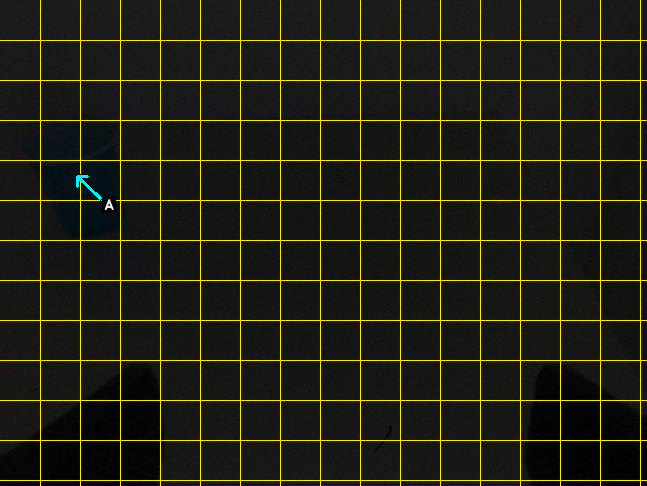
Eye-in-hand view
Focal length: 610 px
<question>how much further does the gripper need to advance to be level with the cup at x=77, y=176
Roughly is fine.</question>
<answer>~33 centimetres</answer>
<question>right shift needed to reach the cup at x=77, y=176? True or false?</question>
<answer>false</answer>
